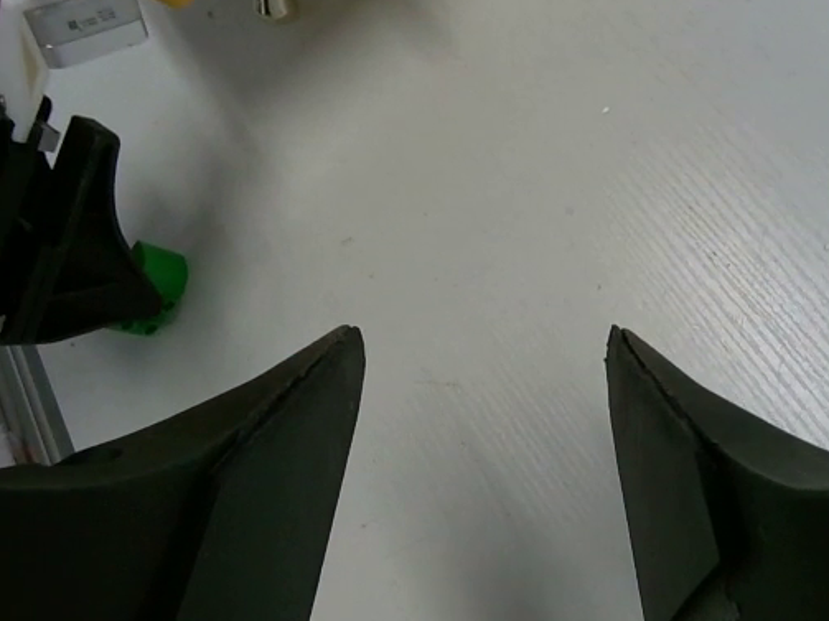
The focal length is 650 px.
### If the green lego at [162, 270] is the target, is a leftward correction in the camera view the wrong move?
no

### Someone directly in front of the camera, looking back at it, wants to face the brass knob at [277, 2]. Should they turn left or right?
right

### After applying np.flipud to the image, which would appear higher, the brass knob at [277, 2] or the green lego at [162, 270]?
the green lego

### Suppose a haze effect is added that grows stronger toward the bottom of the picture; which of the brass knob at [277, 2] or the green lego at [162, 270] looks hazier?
the green lego

